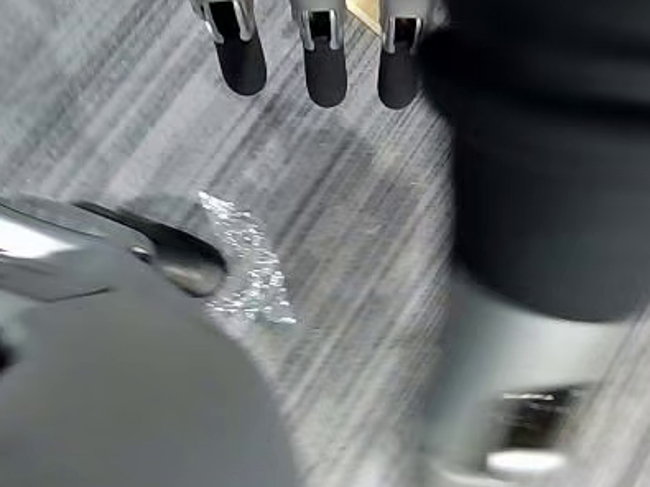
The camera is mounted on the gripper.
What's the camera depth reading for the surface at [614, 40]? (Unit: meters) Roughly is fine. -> Depth: 0.08 m.
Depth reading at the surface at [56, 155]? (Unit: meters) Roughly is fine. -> 0.68 m from the camera.
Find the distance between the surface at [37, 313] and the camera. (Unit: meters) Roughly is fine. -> Depth: 0.25 m.
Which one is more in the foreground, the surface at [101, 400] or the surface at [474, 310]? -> The surface at [474, 310], by the look of it.
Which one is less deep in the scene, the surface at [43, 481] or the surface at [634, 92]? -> the surface at [634, 92]
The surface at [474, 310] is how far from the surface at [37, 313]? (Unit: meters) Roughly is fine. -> About 0.21 m apart.
